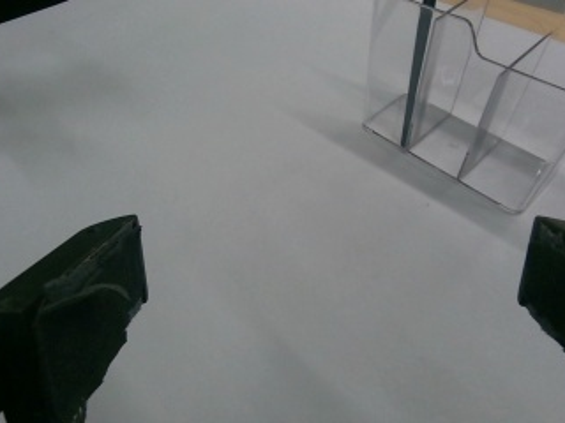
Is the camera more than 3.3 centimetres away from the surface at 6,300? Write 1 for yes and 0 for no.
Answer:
1
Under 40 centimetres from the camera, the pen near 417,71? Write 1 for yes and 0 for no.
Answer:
1
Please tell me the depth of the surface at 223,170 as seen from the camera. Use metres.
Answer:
It's roughly 0.278 metres from the lens.
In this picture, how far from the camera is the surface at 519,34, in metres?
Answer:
I'd estimate 0.229 metres.
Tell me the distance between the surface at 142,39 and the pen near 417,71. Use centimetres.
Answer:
roughly 30.4 centimetres
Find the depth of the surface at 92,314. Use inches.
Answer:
Close to 2.7 inches.
